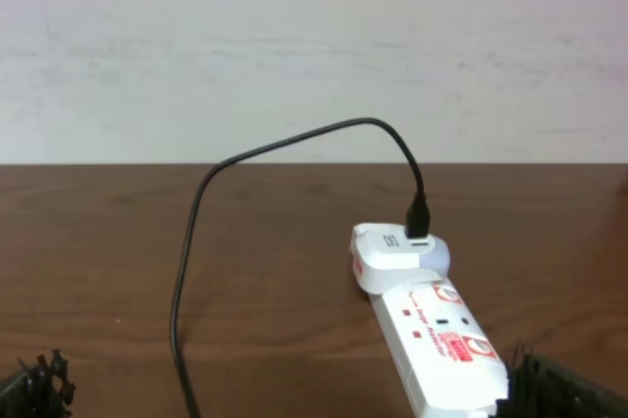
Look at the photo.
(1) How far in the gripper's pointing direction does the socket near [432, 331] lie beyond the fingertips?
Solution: 7.3 in
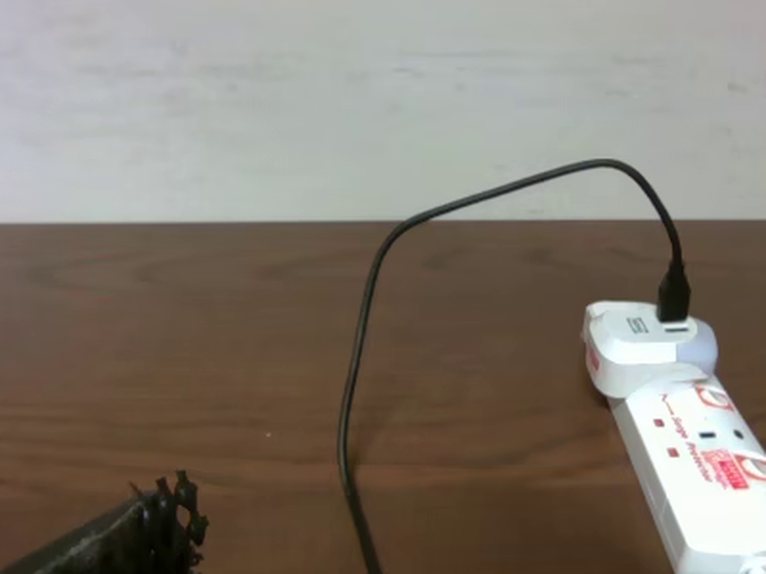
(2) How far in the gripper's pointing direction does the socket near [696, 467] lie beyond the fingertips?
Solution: 6.8 in
